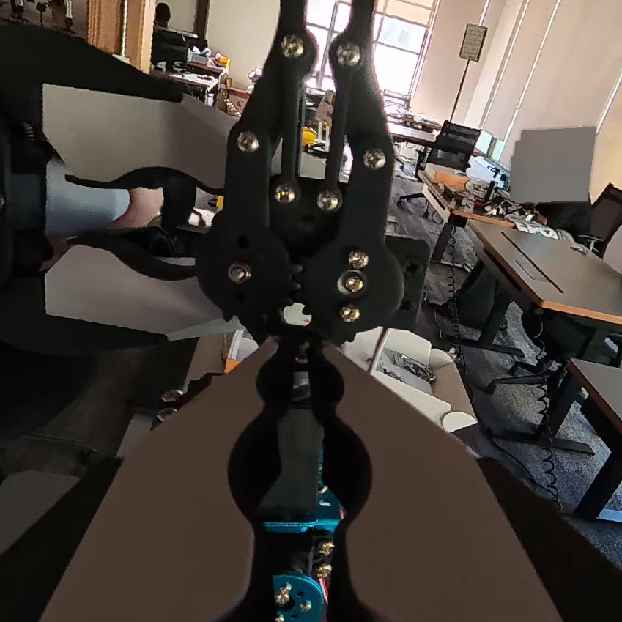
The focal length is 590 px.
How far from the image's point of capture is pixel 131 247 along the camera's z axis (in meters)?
0.195

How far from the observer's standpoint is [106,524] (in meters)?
0.079

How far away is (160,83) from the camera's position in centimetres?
17.5

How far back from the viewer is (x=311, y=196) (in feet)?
0.488

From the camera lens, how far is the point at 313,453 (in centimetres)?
16.8
